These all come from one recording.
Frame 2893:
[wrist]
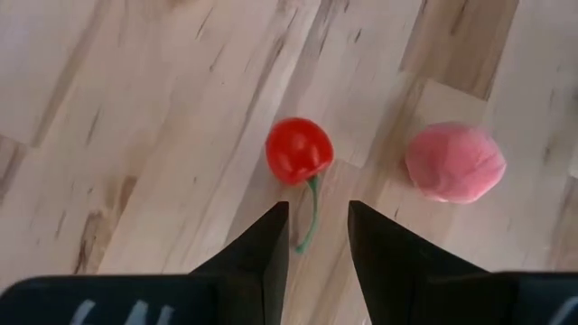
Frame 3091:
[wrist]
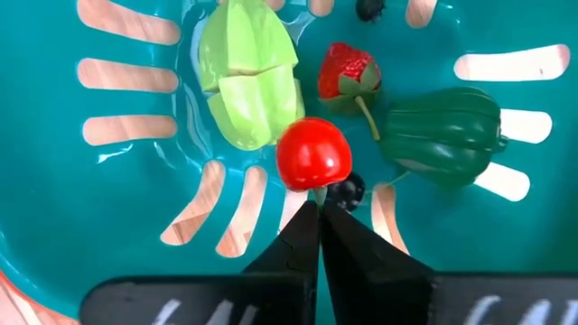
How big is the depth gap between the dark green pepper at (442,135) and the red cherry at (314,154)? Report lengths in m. It's 0.034 meters farther away.
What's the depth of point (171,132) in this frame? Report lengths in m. Close to 0.176 meters.
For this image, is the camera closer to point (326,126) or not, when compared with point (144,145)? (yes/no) Yes
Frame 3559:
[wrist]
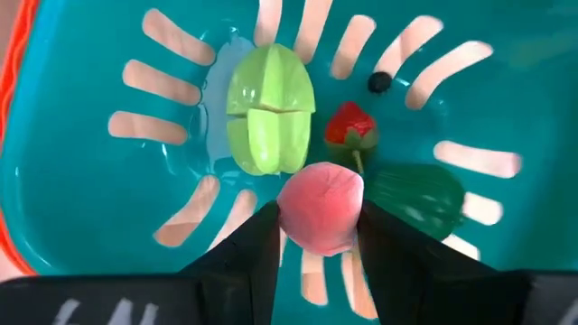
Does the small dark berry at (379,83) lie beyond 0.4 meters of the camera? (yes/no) No
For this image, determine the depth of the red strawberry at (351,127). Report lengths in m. The depth is 0.161 meters.
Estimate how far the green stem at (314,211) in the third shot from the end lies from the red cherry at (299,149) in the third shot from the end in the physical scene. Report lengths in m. Estimated: 0.029 meters.
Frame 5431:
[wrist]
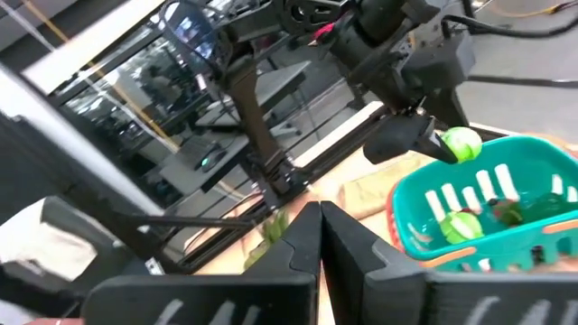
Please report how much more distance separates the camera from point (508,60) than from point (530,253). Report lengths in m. Looks like 2.026 meters.
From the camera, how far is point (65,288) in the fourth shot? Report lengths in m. I'd say 1.584 meters.
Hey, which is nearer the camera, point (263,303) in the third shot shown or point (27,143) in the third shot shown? Point (263,303) in the third shot shown sits closer.
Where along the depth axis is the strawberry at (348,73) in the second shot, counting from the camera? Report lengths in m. 0.134 meters or so.
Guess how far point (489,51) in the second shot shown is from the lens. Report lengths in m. Maybe 0.144 meters.
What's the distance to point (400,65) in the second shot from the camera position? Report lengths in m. Approximately 0.158 meters.
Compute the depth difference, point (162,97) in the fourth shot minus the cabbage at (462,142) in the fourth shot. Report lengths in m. 3.274 meters behind.
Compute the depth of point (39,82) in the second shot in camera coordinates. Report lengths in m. Its depth is about 0.109 meters.
